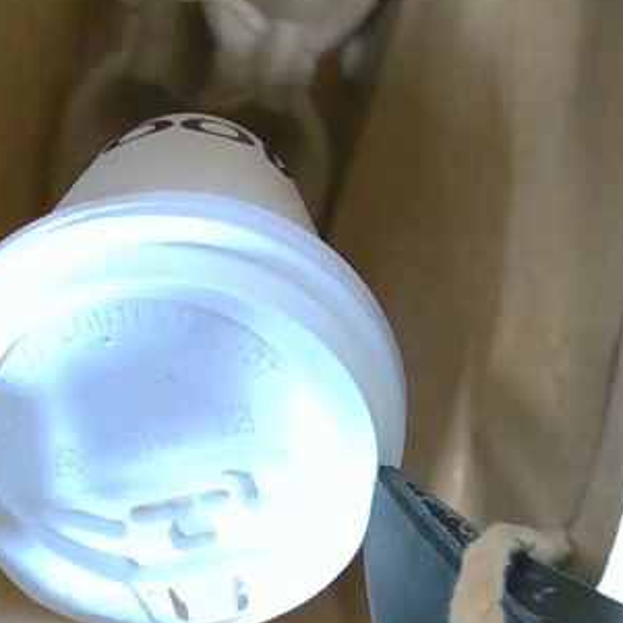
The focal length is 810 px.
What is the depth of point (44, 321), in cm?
12.7
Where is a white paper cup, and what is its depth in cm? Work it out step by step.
Pixel: (166, 402)
Opposite edges: (40, 220), (303, 601)
Apparent span = √((303 − 40)² + (601 − 220)²) = 463 px
True span ≈ 8.3 cm
Depth = focal length × true span / apparent span = 810 × 8.3 / 463 = 14.5 cm
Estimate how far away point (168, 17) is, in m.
0.264
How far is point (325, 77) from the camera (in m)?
0.277
